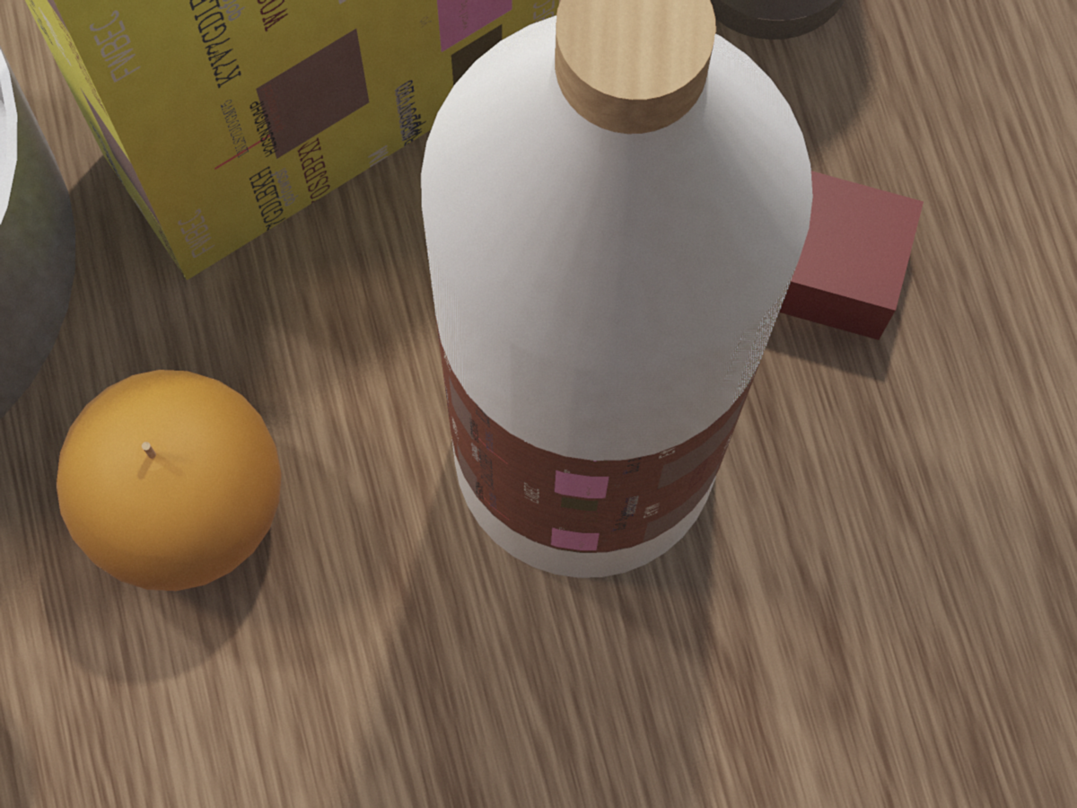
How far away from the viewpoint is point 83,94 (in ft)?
1.985

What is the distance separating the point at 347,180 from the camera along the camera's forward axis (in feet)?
2.305

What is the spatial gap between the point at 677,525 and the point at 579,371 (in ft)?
0.650

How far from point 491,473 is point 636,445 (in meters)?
0.082

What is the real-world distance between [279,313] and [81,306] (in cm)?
6.8

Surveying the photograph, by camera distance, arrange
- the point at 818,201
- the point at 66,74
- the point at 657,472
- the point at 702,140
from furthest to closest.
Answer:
the point at 818,201 > the point at 66,74 > the point at 657,472 > the point at 702,140

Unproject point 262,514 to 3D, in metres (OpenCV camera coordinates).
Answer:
(-0.086, 0.034, 0.629)

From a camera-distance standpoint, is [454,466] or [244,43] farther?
[454,466]

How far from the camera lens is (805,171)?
45.2 centimetres

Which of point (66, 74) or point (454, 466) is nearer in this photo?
point (66, 74)

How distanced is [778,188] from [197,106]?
218mm

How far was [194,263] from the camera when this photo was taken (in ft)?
2.243

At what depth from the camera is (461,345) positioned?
0.483 metres

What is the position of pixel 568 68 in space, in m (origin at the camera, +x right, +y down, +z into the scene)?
(0.006, -0.063, 0.378)

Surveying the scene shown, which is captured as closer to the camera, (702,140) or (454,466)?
(702,140)

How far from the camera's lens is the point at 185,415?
0.616 meters

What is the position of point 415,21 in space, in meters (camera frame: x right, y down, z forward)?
(-0.038, -0.118, 0.627)

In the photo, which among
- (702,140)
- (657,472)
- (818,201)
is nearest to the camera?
(702,140)

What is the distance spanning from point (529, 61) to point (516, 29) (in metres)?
0.265

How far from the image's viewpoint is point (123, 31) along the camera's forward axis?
20.77 inches

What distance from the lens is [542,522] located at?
1.960ft

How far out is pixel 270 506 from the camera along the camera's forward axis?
0.633 metres

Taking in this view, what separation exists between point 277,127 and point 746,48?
182 mm
